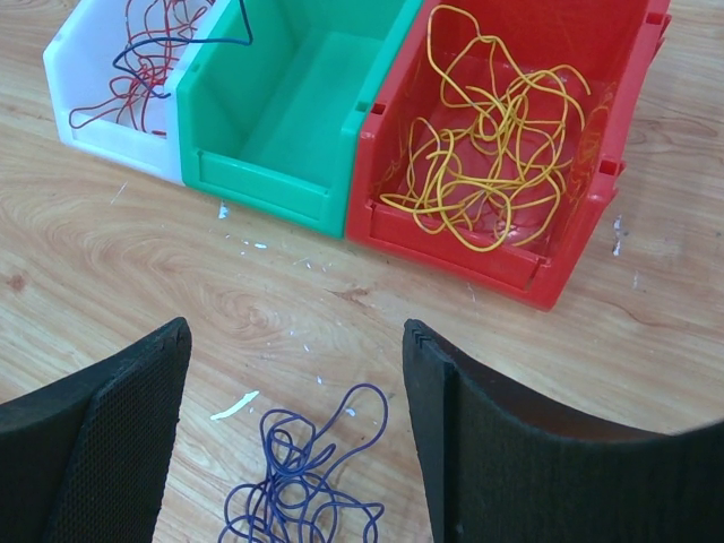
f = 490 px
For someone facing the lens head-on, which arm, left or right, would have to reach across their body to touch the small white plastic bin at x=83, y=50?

left

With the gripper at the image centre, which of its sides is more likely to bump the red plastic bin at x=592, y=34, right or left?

right

